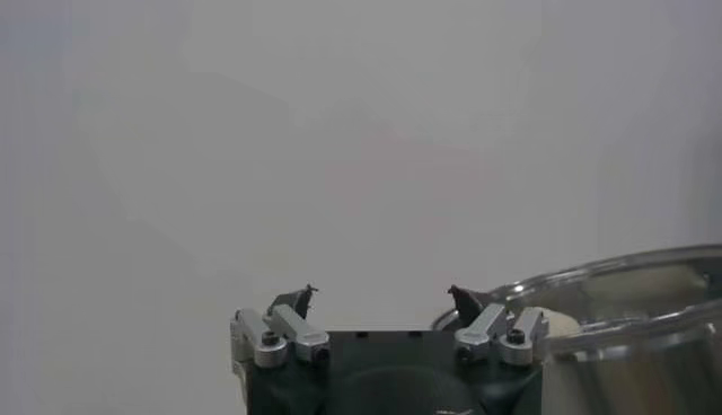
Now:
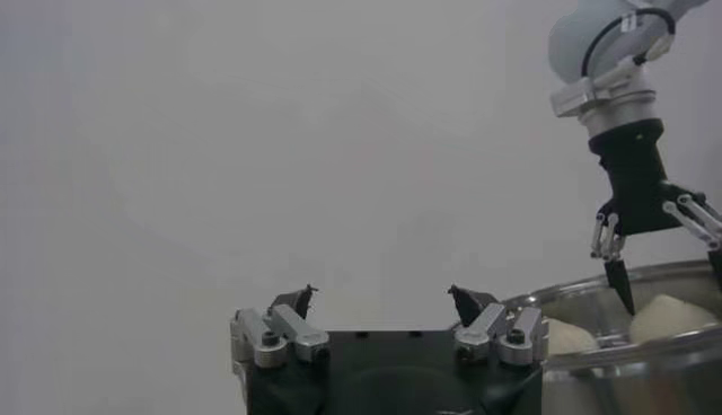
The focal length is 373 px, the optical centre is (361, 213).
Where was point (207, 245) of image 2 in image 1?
[193, 237]
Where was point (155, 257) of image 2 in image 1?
[140, 250]
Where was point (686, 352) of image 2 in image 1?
[666, 333]
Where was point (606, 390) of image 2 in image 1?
[589, 373]
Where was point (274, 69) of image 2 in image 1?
[261, 59]
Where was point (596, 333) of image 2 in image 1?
[582, 320]
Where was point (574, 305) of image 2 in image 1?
[561, 293]
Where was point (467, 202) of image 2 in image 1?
[456, 193]
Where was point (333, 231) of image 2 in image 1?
[321, 223]
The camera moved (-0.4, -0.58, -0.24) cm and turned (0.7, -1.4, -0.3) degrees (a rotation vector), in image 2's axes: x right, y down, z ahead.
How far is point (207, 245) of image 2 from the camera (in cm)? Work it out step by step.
In image 1: (193, 237)
Lens distortion: small
Without the rotation = (193, 237) rotated by (-0.7, 1.4, 0.3) degrees = (204, 240)
Shift in y = 240 - 245 = -5 px, too small to triangulate
Depth ~ 53.8 cm
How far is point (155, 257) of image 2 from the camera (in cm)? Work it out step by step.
In image 1: (140, 250)
Lens distortion: small
Without the rotation = (140, 250) rotated by (-0.7, 1.4, 0.3) degrees = (152, 253)
Shift in y = 253 - 257 = -4 px, too small to triangulate
Depth ~ 52.6 cm
